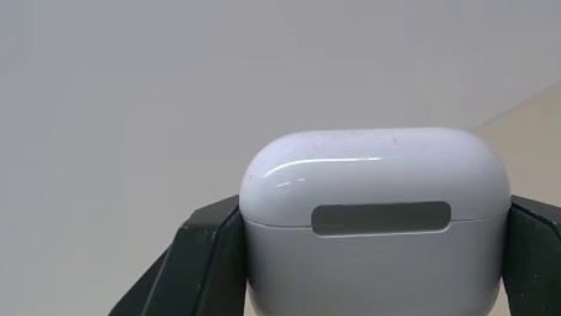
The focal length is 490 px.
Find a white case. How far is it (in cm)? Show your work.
Position in the image: (375, 227)
Endpoints: (248, 240), (503, 232)
Size in pixels = √((503 - 248)² + (240 - 232)²) = 255 px
Real size ≈ 4.7 cm
Depth = focal length · real size / size in pixels = 490 · 4.7 / 255 = 9.0 cm
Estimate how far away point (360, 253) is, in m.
0.087
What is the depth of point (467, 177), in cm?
8.5
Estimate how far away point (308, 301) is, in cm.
9.1
